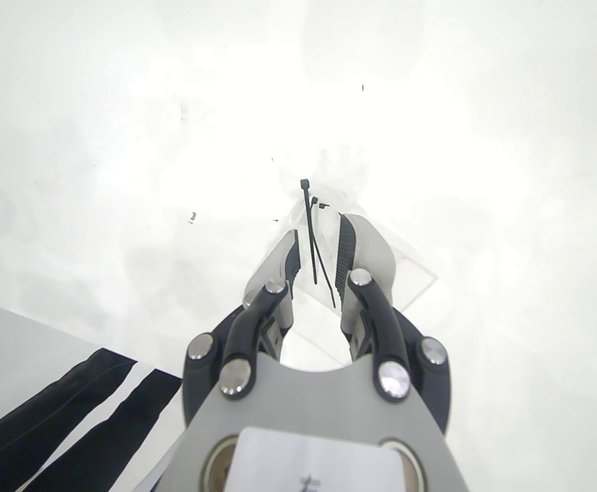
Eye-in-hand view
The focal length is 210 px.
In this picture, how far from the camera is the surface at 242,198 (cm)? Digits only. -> 17.0
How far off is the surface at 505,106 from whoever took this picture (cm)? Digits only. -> 12.4
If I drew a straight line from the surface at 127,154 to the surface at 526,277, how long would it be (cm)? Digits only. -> 32.7
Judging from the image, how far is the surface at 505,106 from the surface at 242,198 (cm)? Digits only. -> 18.6
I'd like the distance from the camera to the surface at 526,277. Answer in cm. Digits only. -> 14.9
